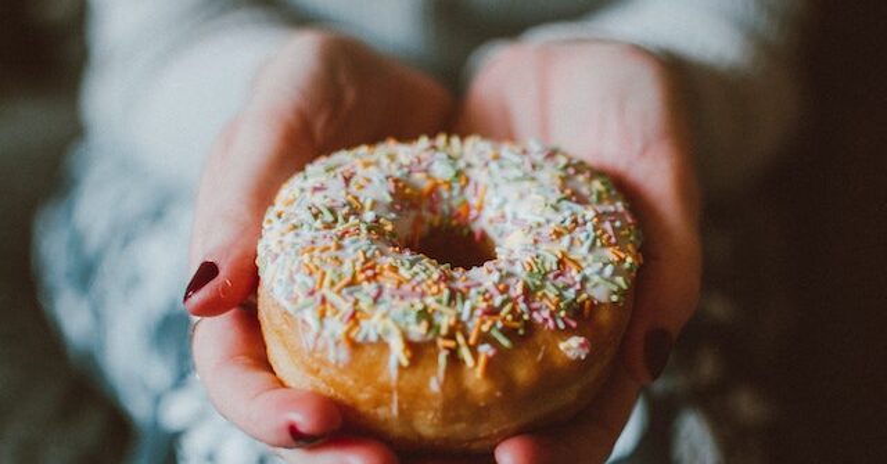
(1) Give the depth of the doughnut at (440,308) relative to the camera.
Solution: 30.7 centimetres.
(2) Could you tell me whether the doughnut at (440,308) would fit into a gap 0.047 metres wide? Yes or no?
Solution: No.
